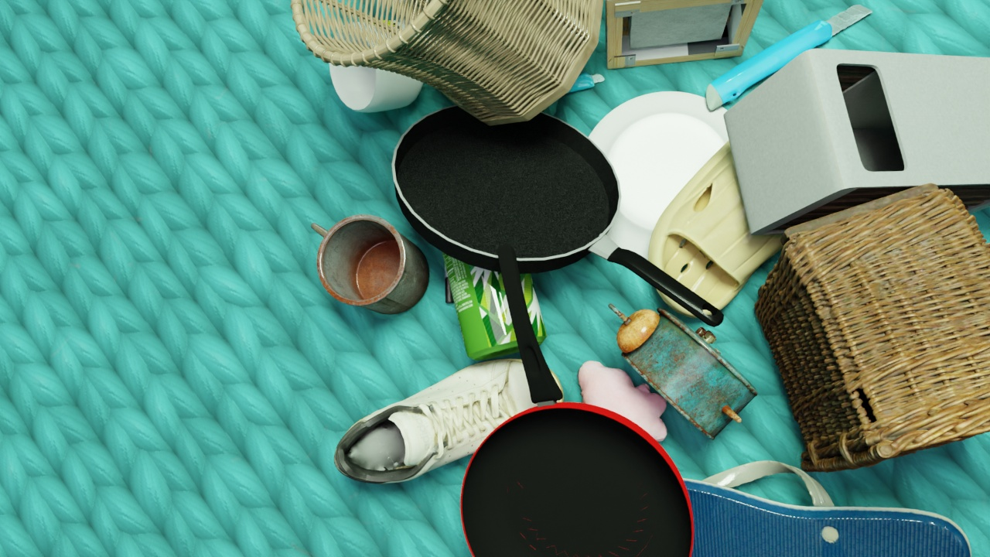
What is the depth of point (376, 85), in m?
0.742
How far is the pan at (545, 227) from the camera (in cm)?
68.0
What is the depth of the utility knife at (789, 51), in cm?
74.3
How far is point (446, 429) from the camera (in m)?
0.656
